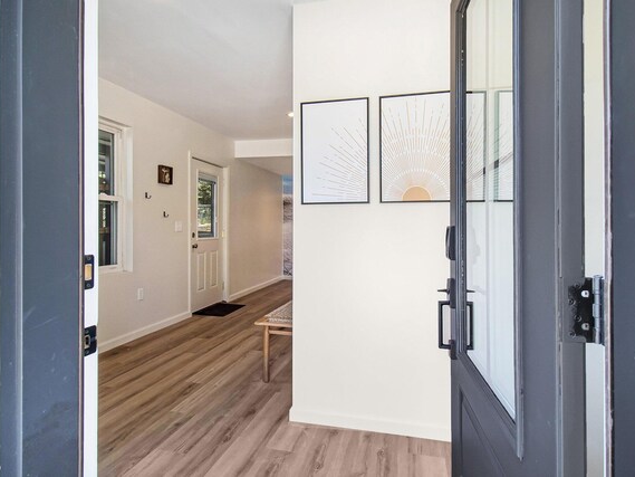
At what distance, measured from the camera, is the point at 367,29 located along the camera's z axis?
1.90 meters

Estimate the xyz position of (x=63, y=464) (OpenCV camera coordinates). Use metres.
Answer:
(-0.45, 0.40, 0.62)

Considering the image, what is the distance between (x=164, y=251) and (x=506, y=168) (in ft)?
13.2

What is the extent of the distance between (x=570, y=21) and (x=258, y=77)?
10.1 feet

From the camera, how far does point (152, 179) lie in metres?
3.81

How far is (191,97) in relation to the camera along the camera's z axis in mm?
3642

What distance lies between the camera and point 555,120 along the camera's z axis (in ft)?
1.54

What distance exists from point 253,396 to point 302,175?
5.08 feet

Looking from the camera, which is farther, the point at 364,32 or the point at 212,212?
the point at 212,212

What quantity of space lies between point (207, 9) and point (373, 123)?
1301mm

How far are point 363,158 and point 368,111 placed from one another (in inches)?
10.3

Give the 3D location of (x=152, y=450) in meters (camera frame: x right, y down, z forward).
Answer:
(-0.86, 1.10, 1.79)

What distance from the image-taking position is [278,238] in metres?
7.45

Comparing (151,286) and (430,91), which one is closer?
(430,91)

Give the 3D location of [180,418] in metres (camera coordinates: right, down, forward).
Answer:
(-0.83, 1.10, 2.10)

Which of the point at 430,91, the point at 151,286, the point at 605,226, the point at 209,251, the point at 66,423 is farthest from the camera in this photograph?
the point at 209,251

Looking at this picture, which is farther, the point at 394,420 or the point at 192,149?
the point at 192,149

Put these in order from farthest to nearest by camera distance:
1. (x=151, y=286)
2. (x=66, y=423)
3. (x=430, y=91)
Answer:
1. (x=151, y=286)
2. (x=430, y=91)
3. (x=66, y=423)

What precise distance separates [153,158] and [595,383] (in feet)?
13.6

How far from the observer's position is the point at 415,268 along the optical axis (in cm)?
187

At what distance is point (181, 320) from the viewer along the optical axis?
429cm

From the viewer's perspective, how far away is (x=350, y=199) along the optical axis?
6.36 ft

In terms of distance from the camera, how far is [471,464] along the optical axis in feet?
2.94
